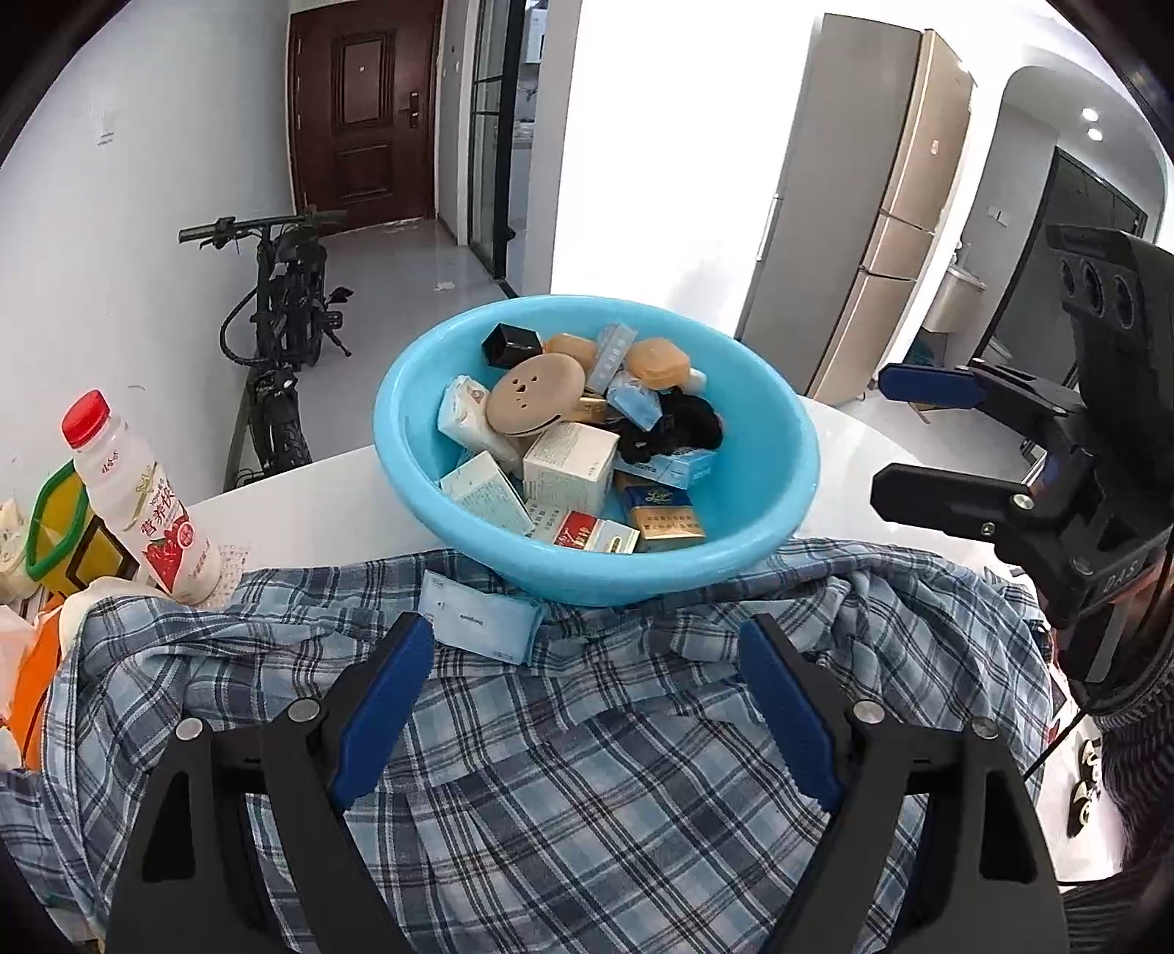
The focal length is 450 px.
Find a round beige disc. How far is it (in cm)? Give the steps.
Location: (536, 392)
Opposite edges: (486, 416), (585, 375)
Size in pixels = √((585 - 486)² + (416 - 375)²) = 107 px
Real size ≈ 8.2 cm
Distance = focal length × real size / size in pixels = 450 × 8.2 / 107 = 34.5 cm
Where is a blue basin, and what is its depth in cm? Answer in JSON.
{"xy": [770, 448], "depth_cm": 31.9}
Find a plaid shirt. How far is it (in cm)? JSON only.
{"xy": [587, 776], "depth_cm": 23.5}
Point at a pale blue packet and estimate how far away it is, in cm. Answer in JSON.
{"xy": [478, 621], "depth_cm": 26.8}
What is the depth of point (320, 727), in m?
0.066
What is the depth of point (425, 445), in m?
0.308
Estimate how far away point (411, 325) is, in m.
1.961
